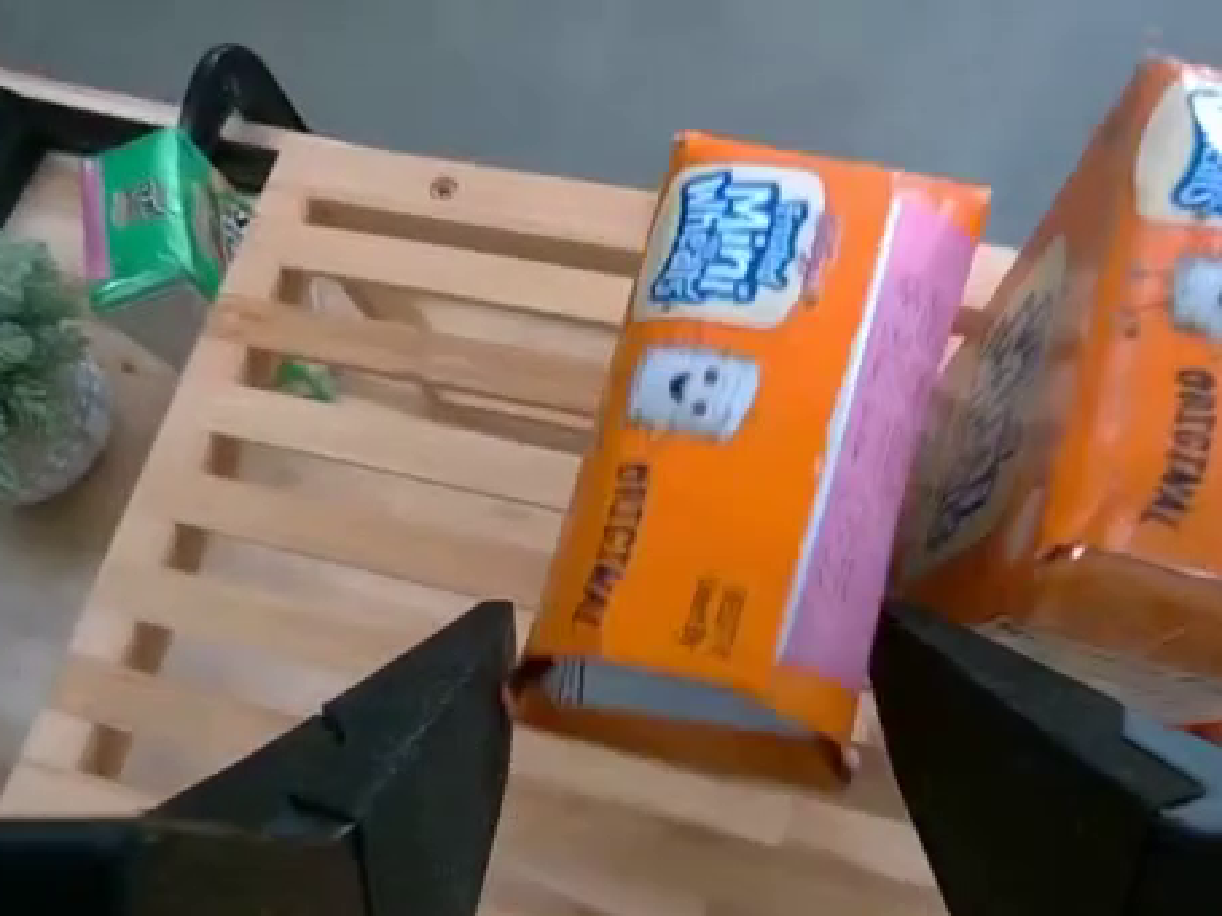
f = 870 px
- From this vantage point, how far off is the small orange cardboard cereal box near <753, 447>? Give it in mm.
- 95 millimeters
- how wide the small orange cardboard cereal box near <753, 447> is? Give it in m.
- 0.036 meters
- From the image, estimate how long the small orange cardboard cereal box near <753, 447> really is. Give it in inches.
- 2.9 inches
